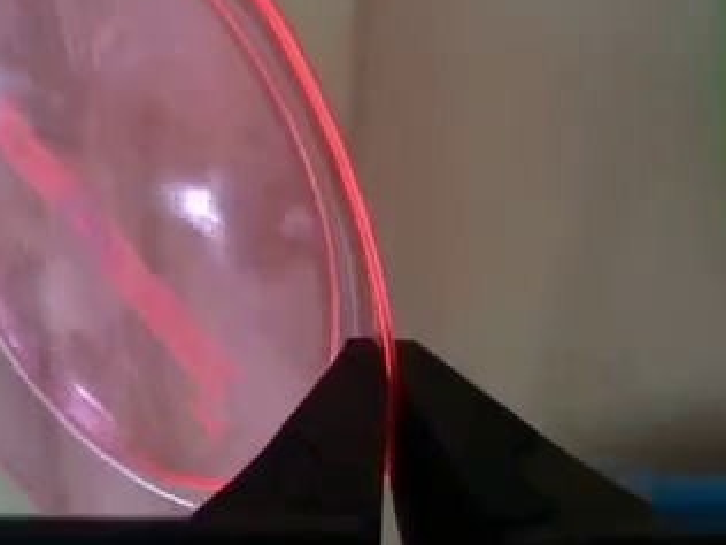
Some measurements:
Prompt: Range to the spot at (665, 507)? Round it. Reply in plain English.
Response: Looks like 17 centimeters.

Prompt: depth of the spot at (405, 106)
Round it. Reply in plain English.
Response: 19 centimeters, roughly.

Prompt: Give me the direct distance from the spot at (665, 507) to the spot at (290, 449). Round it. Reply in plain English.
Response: 13 centimeters

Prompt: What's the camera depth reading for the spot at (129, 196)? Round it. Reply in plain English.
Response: It's about 23 centimeters away.

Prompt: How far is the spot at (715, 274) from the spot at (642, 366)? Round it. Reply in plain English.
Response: Around 3 centimeters, point to point.

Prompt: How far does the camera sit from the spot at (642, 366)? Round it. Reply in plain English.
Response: About 18 centimeters.

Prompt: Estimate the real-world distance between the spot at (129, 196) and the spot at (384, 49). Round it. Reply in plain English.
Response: That's roughly 10 centimeters.

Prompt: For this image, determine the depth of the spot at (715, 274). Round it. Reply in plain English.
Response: The depth is 17 centimeters.

